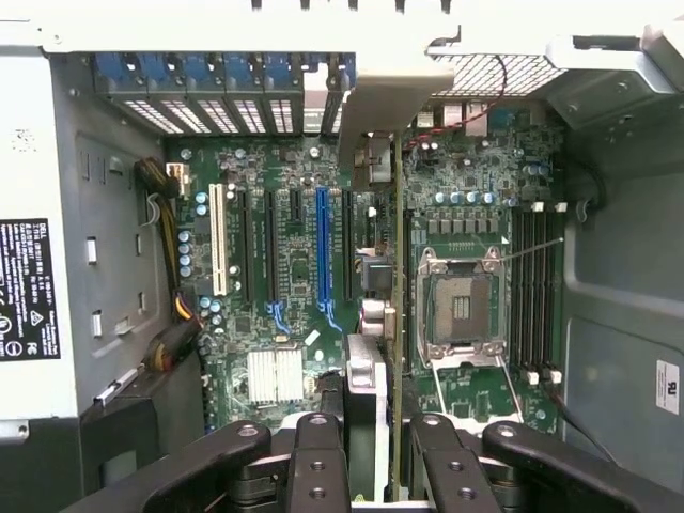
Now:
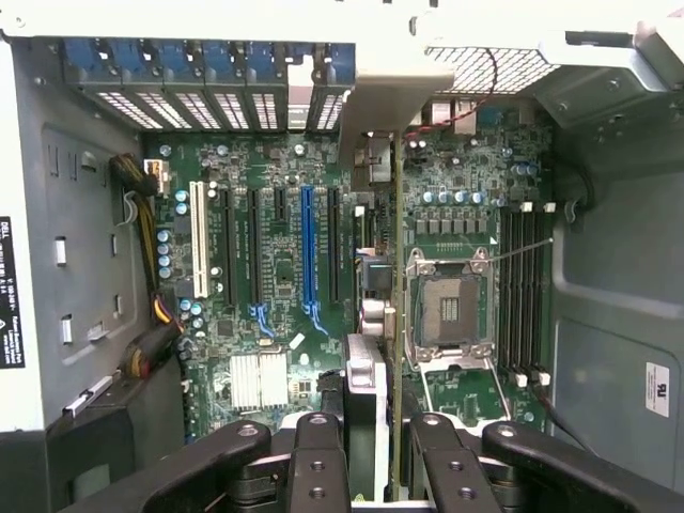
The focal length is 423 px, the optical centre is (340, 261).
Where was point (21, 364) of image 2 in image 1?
[57, 356]
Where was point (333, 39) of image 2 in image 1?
[346, 49]
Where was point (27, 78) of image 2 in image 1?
[63, 90]
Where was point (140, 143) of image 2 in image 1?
[162, 147]
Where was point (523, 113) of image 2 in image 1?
[534, 115]
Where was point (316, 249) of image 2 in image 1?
[331, 248]
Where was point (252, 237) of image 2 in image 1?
[269, 237]
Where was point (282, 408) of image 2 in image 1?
[298, 403]
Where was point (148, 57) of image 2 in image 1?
[172, 67]
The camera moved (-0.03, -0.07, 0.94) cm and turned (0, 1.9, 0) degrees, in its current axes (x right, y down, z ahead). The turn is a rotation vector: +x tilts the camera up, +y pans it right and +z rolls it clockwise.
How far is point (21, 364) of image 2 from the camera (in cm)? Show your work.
Match in image 1: (57, 356)
Lens distortion: small
Corrected for the turn = (57, 356) rotated by (0, -1.9, 0) degrees = (36, 358)
Shift in x = 36 - 21 = 15 px
Pixels from centre = 36 - 340 = -304 px
Depth = (focal length × move right - pixels from centre × move ahead) / shift = (423 × (-0.03) - (-304) × 0.94) / 15 = (-12.69 - (-285.76)) / 15 = 273.07 / 15 = 18.2 cm
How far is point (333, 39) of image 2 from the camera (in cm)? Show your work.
Match in image 1: (346, 49)
Lens distortion: small
Corrected for the turn = (346, 49) rotated by (0, -1.9, 0) degrees = (332, 49)
Shift in y = 49 - 39 = 10 px
Pixels from centre = 49 - 261 = -212 px
Depth = (focal length × move down - pixels from centre × move ahead) / shift = (423 × (-0.07) - (-212) × 0.94) / 10 = (-29.61 - (-199.28)) / 10 = 169.67 / 10 = 17.0 cm
